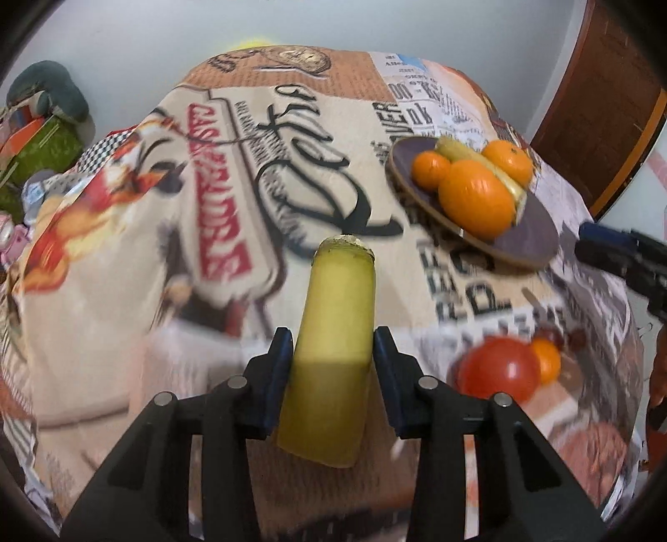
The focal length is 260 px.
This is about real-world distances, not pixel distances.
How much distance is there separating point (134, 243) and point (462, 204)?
0.726 feet

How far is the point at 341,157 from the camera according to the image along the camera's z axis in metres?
0.231

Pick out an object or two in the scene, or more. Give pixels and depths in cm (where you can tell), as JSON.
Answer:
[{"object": "wooden door", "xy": [604, 104]}, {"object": "red tomato", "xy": [497, 369], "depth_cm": 9.8}, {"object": "small orange", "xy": [545, 361], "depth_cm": 11.1}]

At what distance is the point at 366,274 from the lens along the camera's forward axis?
130 mm

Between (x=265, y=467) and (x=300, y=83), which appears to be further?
(x=300, y=83)

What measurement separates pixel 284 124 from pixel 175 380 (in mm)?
250

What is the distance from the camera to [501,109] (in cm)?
129.7

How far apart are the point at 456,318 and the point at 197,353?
15.0cm

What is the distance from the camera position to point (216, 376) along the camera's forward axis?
0.106 meters

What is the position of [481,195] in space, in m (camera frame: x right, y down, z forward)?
(0.097, -0.048, 0.145)

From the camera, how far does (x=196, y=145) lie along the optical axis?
21.4 cm

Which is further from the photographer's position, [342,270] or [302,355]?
[342,270]

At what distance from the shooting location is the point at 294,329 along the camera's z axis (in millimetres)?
139

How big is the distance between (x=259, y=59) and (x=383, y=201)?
339 mm

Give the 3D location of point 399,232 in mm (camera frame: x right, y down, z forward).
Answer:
(47, -26, 180)

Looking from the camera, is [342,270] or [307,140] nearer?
[342,270]

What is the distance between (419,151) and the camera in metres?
0.231

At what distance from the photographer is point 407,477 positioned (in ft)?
0.313
